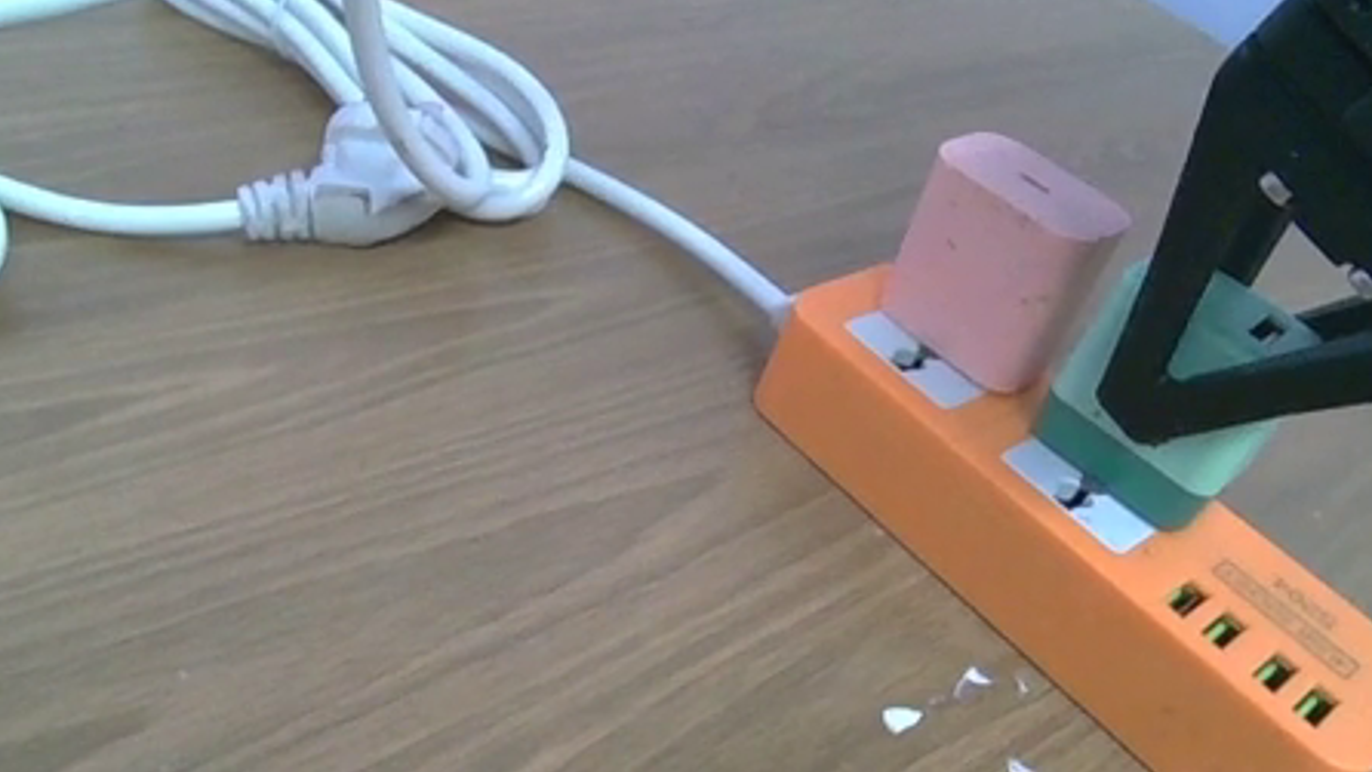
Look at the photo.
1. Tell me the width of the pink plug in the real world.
4.2 cm.
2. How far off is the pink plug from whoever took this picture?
25.6 cm.
